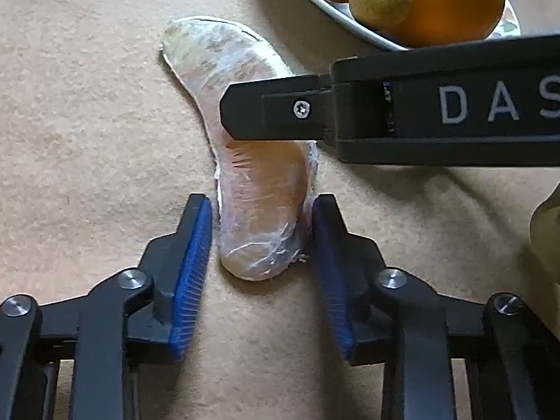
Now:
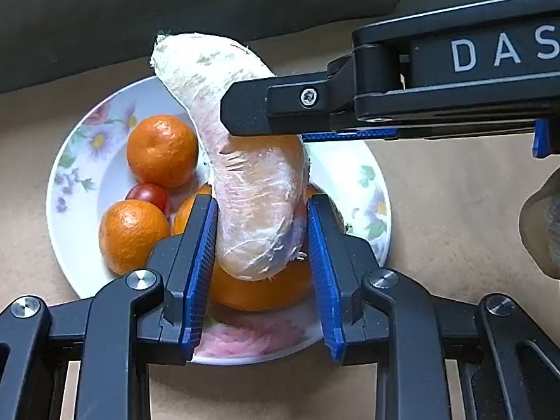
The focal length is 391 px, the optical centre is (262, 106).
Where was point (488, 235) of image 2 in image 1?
out of view
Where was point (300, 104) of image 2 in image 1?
moved
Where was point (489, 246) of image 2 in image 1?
out of view
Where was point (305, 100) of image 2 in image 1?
moved
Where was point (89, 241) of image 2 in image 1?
out of view
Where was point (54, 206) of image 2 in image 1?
out of view
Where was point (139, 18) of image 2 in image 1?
out of view
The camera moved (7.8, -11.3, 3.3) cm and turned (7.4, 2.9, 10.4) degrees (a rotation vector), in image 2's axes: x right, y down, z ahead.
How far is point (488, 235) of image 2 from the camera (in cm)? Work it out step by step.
Match in image 1: out of view, so can't triangulate
Estimated depth ~ 22.4 cm
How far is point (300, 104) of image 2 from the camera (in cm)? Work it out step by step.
Match in image 1: it moved, so can't triangulate
Estimated depth ~ 10.9 cm
